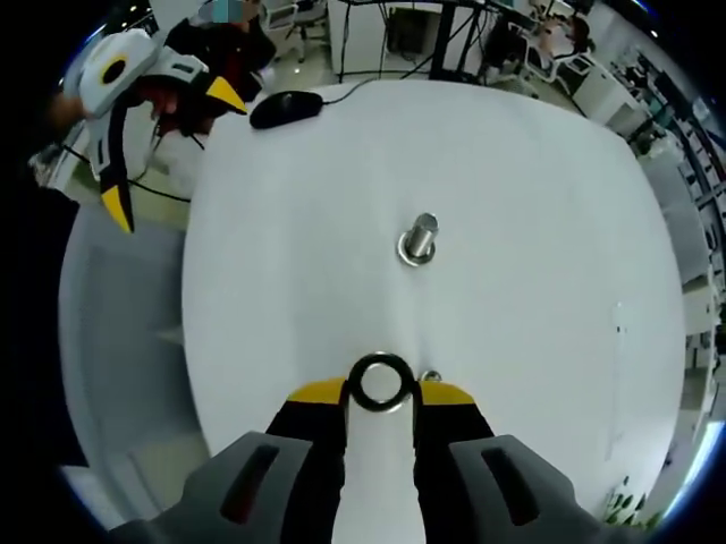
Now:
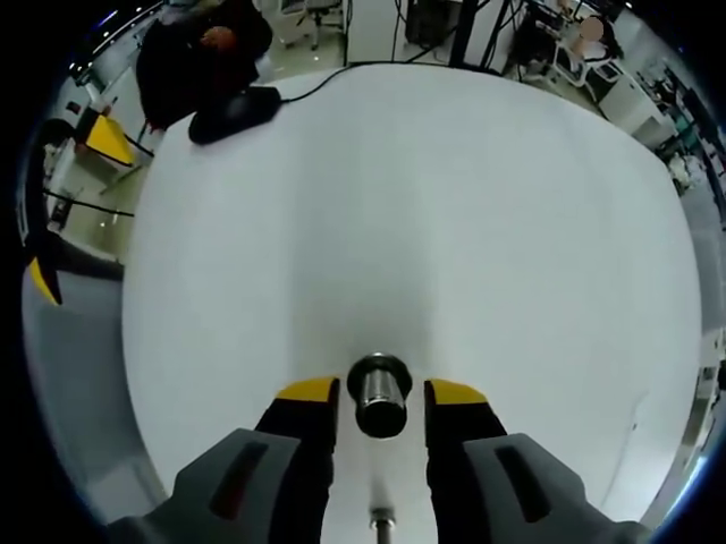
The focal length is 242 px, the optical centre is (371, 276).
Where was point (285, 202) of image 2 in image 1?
[339, 163]
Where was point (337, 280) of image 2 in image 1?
[379, 201]
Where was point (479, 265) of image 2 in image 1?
[460, 194]
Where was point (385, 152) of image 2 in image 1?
[397, 136]
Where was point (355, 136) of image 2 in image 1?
[377, 127]
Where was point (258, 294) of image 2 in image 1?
[327, 212]
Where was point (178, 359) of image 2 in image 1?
[253, 269]
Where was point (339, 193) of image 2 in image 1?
[374, 158]
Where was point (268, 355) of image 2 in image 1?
[336, 247]
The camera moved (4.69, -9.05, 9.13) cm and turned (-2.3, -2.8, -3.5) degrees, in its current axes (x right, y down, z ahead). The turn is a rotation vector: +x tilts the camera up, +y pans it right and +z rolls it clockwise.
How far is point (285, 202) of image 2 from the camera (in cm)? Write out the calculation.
Match in image 1: (339, 163)
Lens distortion: too large to triangulate
Depth by eye ~ 16.2 cm
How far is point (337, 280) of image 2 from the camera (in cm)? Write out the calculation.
Match in image 1: (379, 201)
Lens distortion: small
Corrected for the turn = (379, 201) rotated by (2.3, 2.8, 3.5) degrees = (396, 191)
Parallax in y = 191 - 280 = -89 px
Pixels from centre = 191 - 276 = -85 px
Depth = (focal length * move down - pixels from centre * move ahead) / parallax = (242 * (-9.05) - (-85) * 9.13) / (-89) = (-2190.1 - (-776.05)) / (-89) = -1414.05 / (-89) = 15.9 cm
